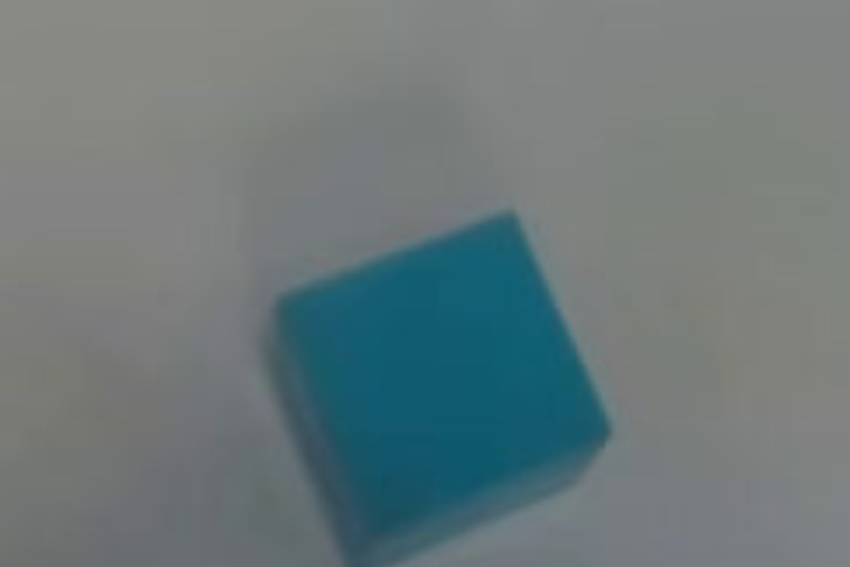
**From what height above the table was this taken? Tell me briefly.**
The camera is 34.1 centimeters above the table.

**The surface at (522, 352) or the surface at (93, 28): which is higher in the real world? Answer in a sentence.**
Of the surface at (522, 352) and the surface at (93, 28), the surface at (522, 352) is higher.

